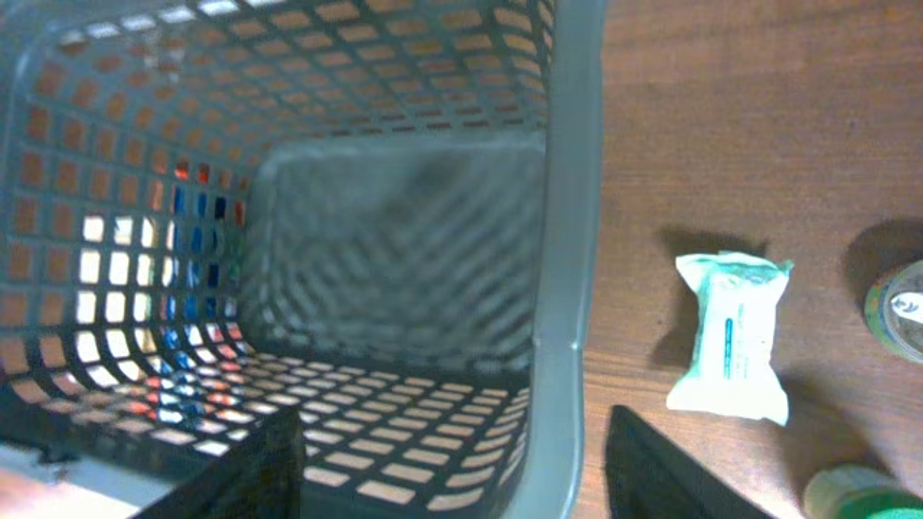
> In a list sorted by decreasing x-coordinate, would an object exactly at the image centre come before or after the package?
After.
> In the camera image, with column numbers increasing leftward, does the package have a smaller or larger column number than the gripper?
Smaller.
